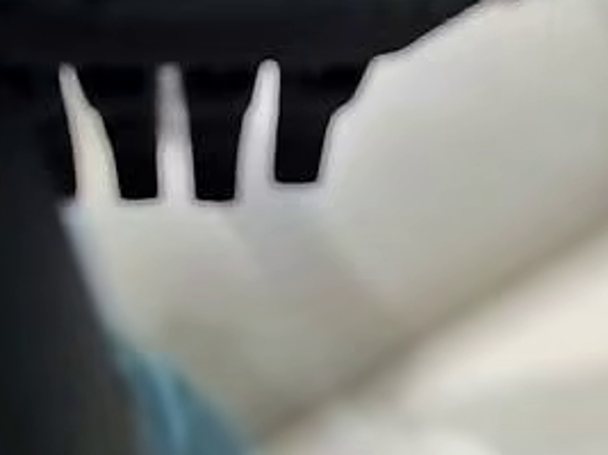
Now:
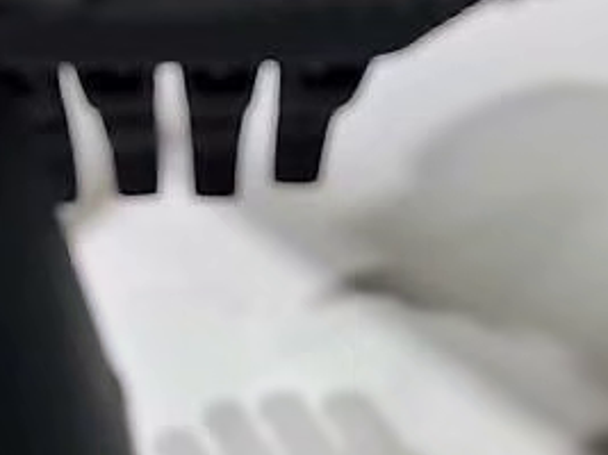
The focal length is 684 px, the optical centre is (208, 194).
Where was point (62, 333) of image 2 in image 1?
on the gripper
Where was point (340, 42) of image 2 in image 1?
on the gripper
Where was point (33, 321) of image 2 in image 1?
on the gripper
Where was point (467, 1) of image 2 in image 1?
on the gripper
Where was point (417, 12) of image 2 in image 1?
on the gripper
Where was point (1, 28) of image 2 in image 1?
on the gripper
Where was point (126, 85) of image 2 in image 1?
on the gripper
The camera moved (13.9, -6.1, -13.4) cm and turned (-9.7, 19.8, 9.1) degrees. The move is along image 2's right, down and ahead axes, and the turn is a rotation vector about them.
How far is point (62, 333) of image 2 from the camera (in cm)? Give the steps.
Match in image 1: it moves with the camera, so can't triangulate
Estimated depth: about 7.7 cm
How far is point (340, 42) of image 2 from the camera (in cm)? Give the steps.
Match in image 1: it moves with the camera, so can't triangulate
Estimated depth: about 7.2 cm
